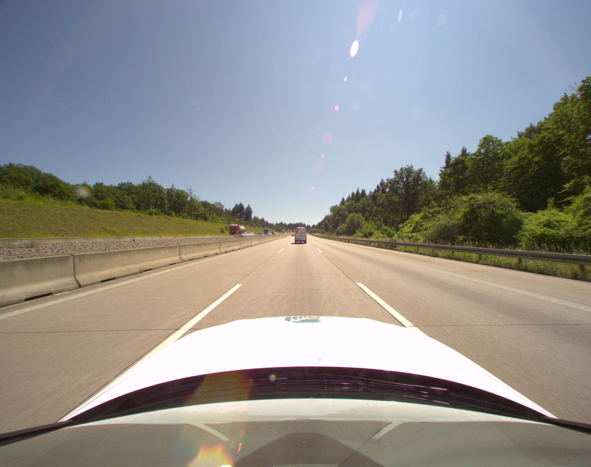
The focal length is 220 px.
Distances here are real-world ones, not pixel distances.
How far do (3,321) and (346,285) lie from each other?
7.24 m

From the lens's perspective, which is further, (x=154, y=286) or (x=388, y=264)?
(x=388, y=264)

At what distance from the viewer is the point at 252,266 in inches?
416

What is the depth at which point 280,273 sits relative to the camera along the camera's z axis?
866cm

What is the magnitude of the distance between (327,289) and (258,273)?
3588mm

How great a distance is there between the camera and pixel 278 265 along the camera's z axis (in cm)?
1102

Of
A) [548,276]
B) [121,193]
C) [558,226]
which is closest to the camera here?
[548,276]

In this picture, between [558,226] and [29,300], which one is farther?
[558,226]

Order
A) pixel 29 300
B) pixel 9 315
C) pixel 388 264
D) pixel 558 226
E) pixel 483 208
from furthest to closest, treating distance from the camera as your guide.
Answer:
pixel 483 208, pixel 558 226, pixel 388 264, pixel 29 300, pixel 9 315

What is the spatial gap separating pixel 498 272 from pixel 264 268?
8992 mm

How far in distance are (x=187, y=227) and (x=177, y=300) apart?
228 ft

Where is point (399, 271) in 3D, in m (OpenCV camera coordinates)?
(3.93, 1.54, 8.69)

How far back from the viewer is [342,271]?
881cm

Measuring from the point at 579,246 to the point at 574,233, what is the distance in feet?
2.00

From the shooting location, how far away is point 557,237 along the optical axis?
10.9 meters

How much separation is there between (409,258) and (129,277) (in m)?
13.6

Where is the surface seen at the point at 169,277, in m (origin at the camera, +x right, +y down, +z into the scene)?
(-4.77, 1.66, 8.13)

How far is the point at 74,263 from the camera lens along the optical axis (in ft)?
22.2

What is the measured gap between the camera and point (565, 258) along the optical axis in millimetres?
7402

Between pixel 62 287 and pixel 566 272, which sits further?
pixel 566 272

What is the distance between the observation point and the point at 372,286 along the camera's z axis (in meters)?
6.29

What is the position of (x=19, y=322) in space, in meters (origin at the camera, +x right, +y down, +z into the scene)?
(-5.13, 1.63, 4.06)

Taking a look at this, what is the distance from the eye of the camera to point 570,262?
7238mm
